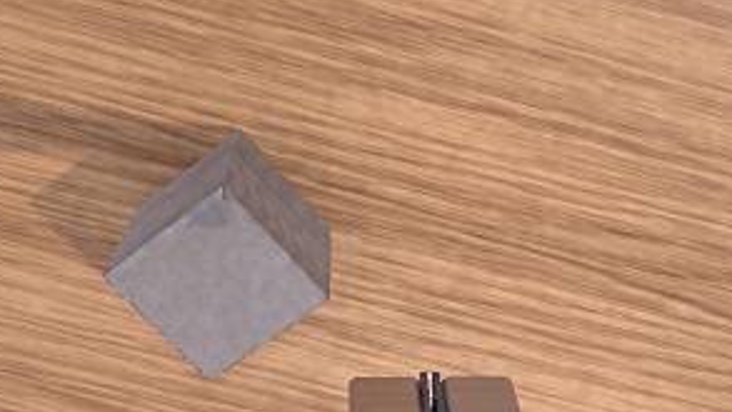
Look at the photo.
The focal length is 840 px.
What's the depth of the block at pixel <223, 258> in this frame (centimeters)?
approximately 17.6 cm
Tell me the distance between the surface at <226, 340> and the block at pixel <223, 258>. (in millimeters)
approximately 21 mm
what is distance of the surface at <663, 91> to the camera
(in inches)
approximately 7.8 in
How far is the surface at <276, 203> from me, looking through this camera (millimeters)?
approximately 189 mm
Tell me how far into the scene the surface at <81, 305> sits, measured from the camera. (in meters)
approximately 0.222 m
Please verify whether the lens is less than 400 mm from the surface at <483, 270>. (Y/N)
Y
